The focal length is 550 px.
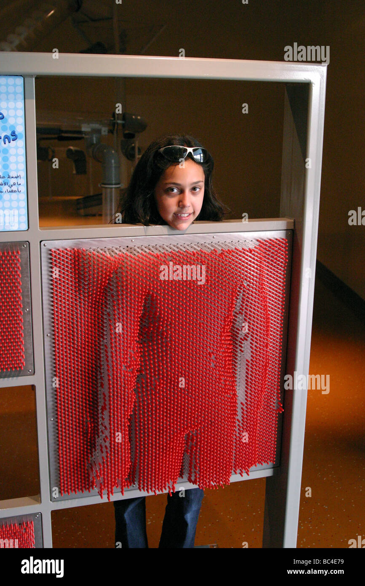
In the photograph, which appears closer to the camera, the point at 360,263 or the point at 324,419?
the point at 324,419

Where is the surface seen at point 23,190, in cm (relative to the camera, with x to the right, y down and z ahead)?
(-34, -22, 116)

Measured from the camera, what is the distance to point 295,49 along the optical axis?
6102 mm

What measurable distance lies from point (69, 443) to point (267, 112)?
19.7ft

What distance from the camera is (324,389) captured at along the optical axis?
327 cm

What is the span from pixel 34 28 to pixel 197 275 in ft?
9.42

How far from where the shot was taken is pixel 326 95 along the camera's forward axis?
5.11 meters

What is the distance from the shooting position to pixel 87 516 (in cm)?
222

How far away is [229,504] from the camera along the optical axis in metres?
2.29

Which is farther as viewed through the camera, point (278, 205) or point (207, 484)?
point (278, 205)

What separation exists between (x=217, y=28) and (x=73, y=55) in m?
5.63

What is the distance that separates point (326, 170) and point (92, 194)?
2.47 m

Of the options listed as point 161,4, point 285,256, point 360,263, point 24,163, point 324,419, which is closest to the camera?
point 24,163

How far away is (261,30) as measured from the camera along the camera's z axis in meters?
6.21

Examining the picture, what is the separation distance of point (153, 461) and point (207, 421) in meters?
0.16

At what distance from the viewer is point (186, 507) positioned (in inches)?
62.2

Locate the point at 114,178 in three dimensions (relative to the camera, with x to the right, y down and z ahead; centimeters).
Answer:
(-50, -84, 401)

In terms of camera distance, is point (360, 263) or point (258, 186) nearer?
point (360, 263)

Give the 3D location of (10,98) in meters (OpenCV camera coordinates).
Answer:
(-0.35, -0.40, 1.12)

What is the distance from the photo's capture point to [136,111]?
6363 mm

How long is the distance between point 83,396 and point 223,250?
0.48m

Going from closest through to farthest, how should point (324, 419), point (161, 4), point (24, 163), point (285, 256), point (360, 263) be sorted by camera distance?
point (24, 163) < point (285, 256) < point (324, 419) < point (360, 263) < point (161, 4)

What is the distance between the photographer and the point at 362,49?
433cm
